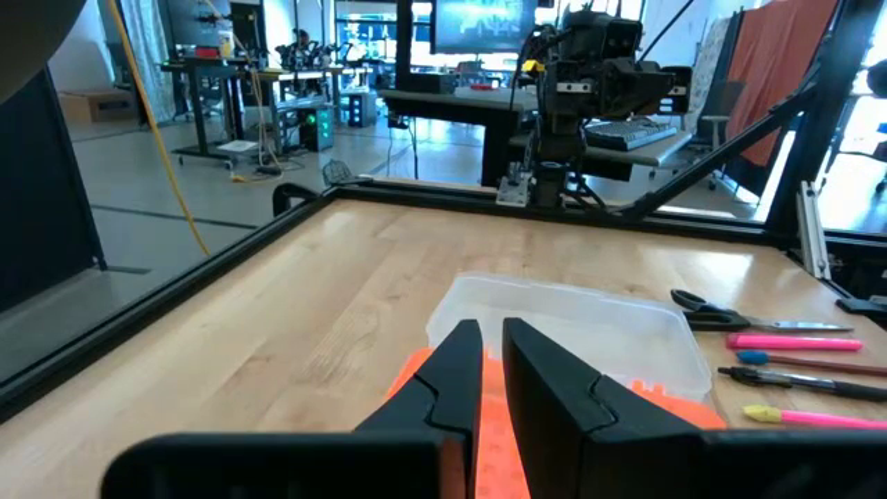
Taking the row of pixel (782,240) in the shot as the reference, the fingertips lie below it.
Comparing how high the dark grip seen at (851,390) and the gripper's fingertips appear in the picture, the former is lower.
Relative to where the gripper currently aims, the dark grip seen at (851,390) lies 32.6 cm to the right and 17.7 cm down.
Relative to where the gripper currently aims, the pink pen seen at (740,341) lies 27.4 cm to the right and 17.2 cm down.
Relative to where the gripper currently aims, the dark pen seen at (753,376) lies 25.2 cm to the right and 17.4 cm down.
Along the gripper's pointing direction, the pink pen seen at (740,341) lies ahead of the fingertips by 28.2 cm.
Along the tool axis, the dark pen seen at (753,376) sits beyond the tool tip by 22.8 cm.
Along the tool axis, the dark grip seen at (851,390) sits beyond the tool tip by 21.4 cm.
